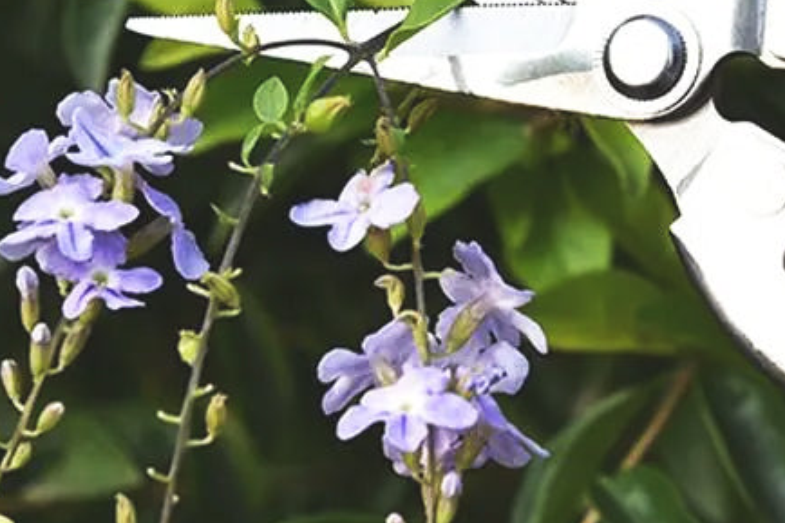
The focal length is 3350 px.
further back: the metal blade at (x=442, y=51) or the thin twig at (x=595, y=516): the thin twig
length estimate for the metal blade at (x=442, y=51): 2.6in
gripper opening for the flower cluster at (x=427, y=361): 1.0in
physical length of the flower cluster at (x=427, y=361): 1.4in
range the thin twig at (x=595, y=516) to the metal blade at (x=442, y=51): 4.0in
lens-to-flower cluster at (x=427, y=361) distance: 15.1in
